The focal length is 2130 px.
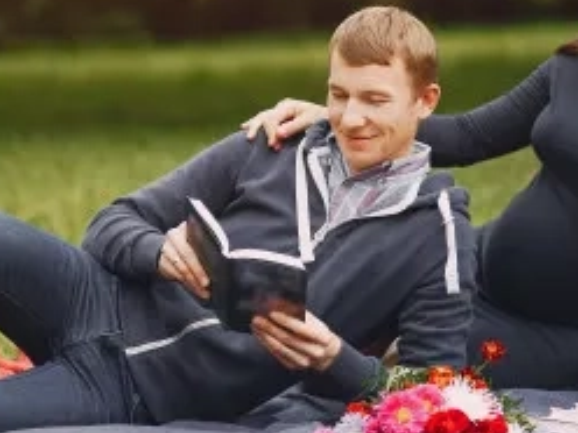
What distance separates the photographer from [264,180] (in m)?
5.82

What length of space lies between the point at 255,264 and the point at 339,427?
56cm

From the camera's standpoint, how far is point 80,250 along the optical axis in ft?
19.0

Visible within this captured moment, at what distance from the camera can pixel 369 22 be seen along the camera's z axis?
220 inches

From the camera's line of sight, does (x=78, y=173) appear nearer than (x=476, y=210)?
No

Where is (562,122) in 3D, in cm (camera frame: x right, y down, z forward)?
(82, -28, 638)

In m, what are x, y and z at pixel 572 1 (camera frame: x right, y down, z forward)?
(5.77, -4.39, 43.08)

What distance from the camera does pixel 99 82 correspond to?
25532 mm

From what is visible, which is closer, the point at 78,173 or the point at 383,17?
the point at 383,17

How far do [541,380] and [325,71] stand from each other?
734 inches

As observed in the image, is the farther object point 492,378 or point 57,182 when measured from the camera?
point 57,182

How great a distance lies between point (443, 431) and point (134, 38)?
3769 cm

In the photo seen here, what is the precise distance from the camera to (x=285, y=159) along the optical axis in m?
5.84

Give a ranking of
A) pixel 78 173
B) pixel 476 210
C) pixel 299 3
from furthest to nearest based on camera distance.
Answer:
pixel 299 3, pixel 78 173, pixel 476 210

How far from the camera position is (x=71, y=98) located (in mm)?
22528

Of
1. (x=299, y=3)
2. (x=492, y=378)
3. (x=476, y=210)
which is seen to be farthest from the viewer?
(x=299, y=3)

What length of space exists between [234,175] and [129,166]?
8.45 metres

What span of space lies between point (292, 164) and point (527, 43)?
2555cm

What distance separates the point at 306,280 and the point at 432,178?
2.48 ft

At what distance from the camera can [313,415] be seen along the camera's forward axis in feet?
19.1

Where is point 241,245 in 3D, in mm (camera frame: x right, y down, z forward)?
(-129, 78, 5745)

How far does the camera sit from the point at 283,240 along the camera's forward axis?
5754 mm

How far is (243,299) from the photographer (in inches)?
203
